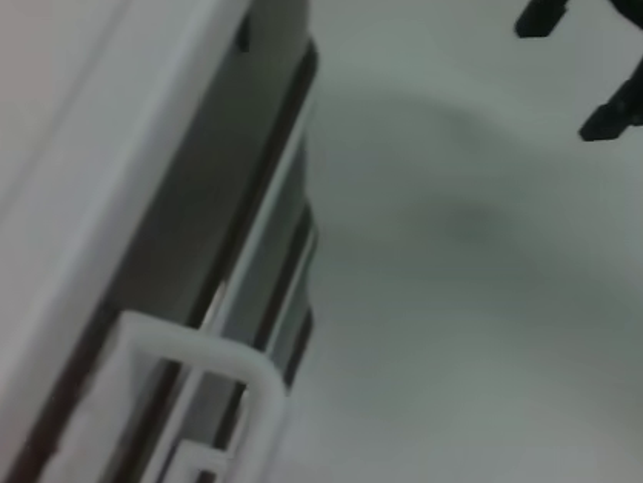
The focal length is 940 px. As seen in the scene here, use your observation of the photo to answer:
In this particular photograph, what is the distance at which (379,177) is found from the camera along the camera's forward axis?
411mm

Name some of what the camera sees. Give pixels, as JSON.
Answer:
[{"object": "drawer handle", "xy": [202, 365]}]

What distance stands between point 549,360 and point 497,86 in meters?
0.13

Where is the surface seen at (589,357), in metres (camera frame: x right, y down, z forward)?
(0.111, 0.048, 0.388)

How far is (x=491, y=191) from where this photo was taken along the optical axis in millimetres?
410

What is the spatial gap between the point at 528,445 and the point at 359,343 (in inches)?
3.11

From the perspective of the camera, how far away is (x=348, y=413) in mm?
380

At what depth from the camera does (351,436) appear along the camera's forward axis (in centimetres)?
37.7

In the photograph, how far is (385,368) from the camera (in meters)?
0.39

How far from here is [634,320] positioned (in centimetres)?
39.4

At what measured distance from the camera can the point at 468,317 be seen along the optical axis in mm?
393

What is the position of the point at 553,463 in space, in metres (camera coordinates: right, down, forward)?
(0.092, 0.089, 0.376)

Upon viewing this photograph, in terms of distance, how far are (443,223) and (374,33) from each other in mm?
97

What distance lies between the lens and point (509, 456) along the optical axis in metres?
0.38

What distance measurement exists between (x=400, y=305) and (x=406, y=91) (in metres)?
0.10
